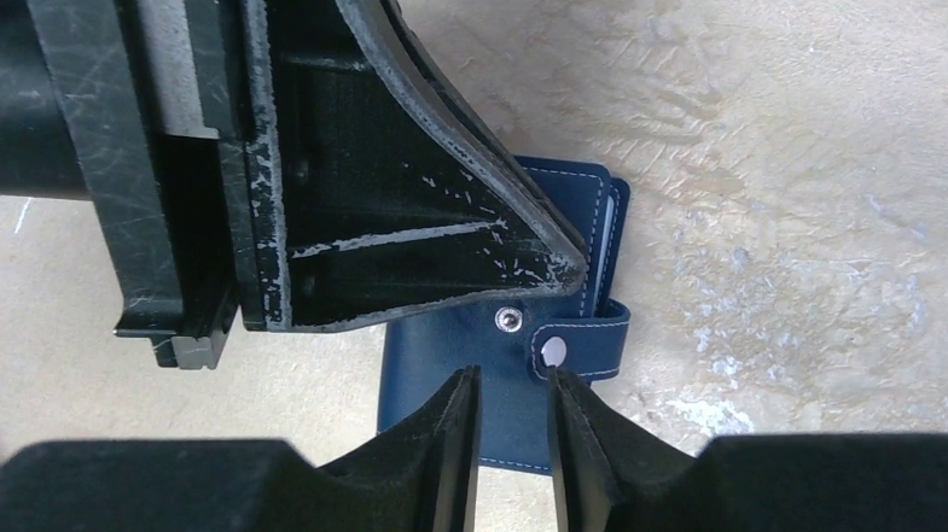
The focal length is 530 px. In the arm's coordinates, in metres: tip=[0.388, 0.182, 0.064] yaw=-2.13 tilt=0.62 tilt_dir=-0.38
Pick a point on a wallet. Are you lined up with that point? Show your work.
Wallet: pixel (513, 335)
Going straight down, the gripper lands at: (522, 363)
Offset right in the image ≈ -0.002 m
Offset up in the image ≈ 0.009 m
Image right, in the arm's axes = (cos(yaw), sin(yaw)) = (cos(-2.13), sin(-2.13)) = (-0.531, -0.848)
Image up, in the arm's axes = (-sin(yaw), cos(yaw)) = (0.848, -0.531)
Move = offset right × image right + offset up × image up = -0.002 × (-0.531, -0.848) + 0.009 × (0.848, -0.531) = (0.009, -0.003) m
New position = tip + move = (0.388, 0.182) + (0.009, -0.003) = (0.397, 0.179) m
Distance to move = √(0.009² + (-0.003)²) = 0.009 m
Lined up (within 0.02 m)? 0.009 < 0.02, so yes
